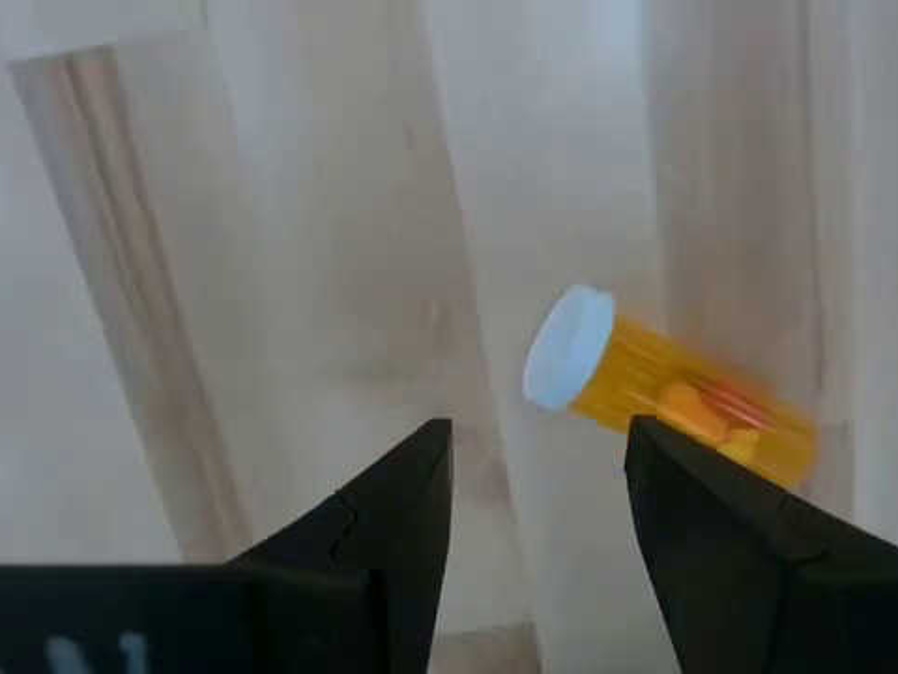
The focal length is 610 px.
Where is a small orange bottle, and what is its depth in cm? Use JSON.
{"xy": [683, 405], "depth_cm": 14.2}
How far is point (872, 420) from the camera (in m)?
0.148
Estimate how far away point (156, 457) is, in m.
0.147
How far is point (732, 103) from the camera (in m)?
0.128
